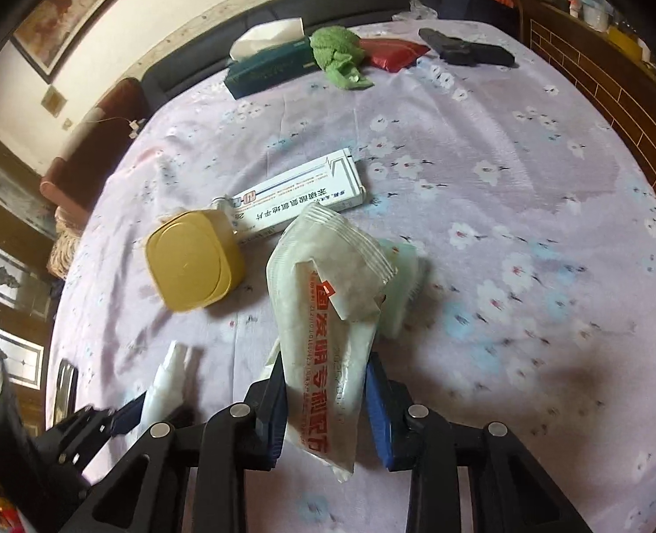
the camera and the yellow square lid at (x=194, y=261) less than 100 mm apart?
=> No.
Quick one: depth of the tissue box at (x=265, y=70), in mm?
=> About 316 mm from the camera.
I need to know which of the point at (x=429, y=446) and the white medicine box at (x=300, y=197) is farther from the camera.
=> The white medicine box at (x=300, y=197), it's more distant.
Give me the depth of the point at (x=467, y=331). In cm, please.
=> About 13.5 cm.
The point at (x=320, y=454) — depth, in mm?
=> 93 mm or so.
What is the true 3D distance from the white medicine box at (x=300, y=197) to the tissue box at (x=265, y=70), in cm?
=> I'd say 28.0 cm.
